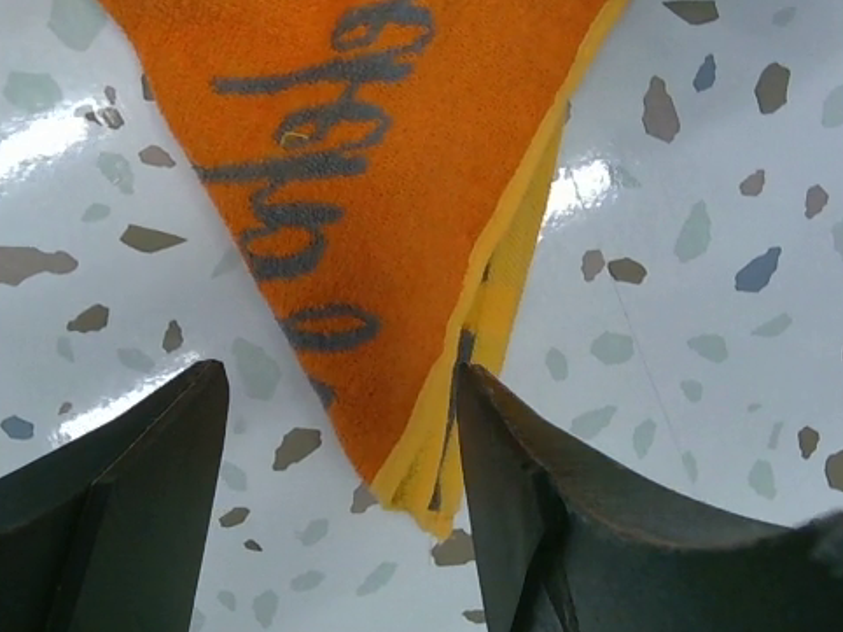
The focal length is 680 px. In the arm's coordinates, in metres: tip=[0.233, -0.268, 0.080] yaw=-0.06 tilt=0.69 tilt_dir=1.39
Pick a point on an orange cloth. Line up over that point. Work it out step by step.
Orange cloth: pixel (362, 21)
Where the gripper would land: (326, 312)
Error right in the image: about 0.010 m
Error up in the image: about 0.085 m
Image right, in the arm's axes = (cos(yaw), sin(yaw)) = (cos(-0.06), sin(-0.06)) = (0.998, -0.060)
Image up, in the arm's axes = (-sin(yaw), cos(yaw)) = (0.060, 0.998)
Move = error right * image right + error up * image up = 0.010 * (0.998, -0.060) + 0.085 * (0.060, 0.998) = (0.015, 0.084) m
Target = tip + move = (0.233, -0.268) + (0.015, 0.084) = (0.248, -0.184) m
Distance to move = sqrt(0.015^2 + 0.084^2) = 0.085 m
Already lined up (within 0.02 m)? 0.085 >= 0.02, so no
